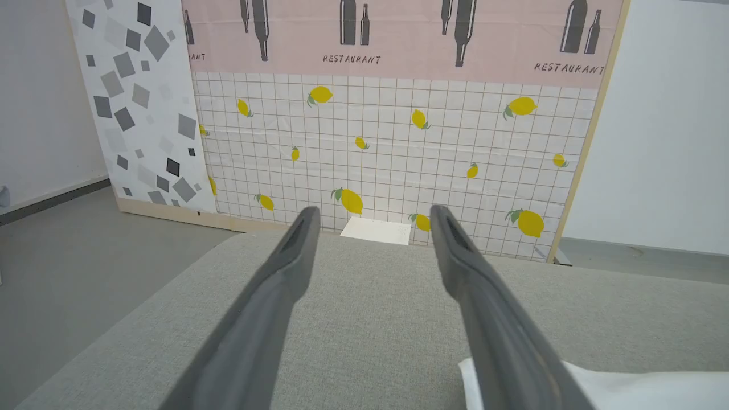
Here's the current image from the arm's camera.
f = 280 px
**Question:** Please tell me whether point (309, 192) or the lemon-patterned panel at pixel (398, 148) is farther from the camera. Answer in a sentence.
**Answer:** It would be point (309, 192).

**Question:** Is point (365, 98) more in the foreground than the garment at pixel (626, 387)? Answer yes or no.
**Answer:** No

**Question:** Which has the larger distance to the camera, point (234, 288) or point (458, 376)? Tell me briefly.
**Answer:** Probably point (234, 288).

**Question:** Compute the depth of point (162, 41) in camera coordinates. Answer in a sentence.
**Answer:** The camera is 945 millimeters from point (162, 41).

